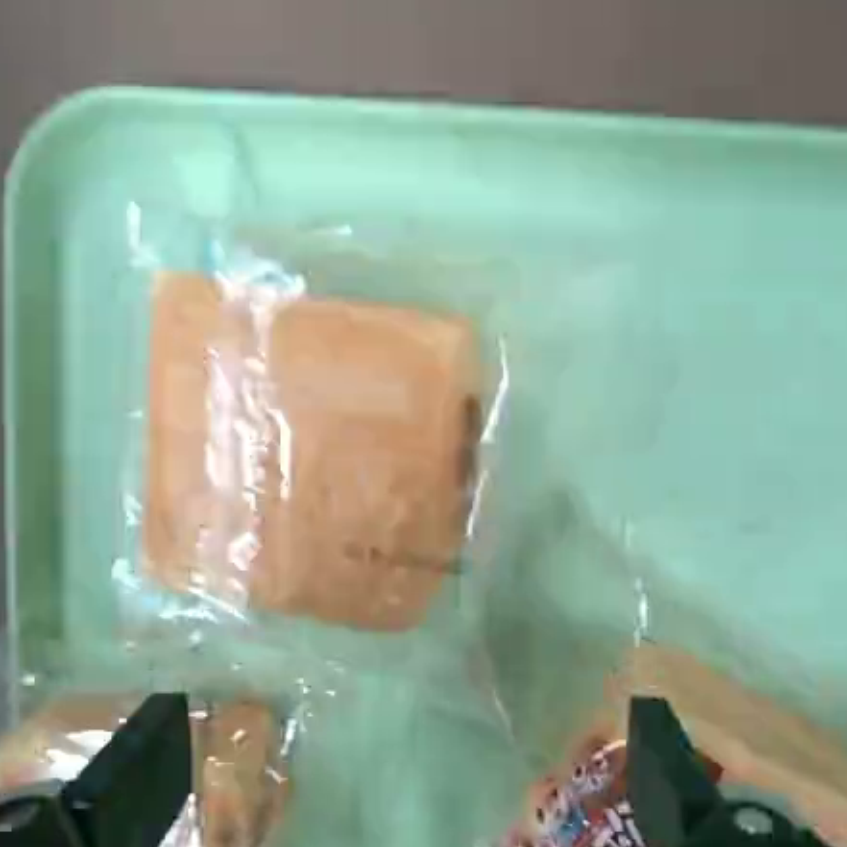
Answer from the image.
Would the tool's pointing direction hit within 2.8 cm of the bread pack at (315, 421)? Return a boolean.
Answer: False
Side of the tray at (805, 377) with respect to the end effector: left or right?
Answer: right
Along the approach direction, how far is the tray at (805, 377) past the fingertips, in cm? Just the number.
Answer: 4.2
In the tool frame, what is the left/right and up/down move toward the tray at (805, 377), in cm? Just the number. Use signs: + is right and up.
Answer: (9.7, 6.8)
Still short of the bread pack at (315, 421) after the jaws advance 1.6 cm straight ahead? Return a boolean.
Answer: True
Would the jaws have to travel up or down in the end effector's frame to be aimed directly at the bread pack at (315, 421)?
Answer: up
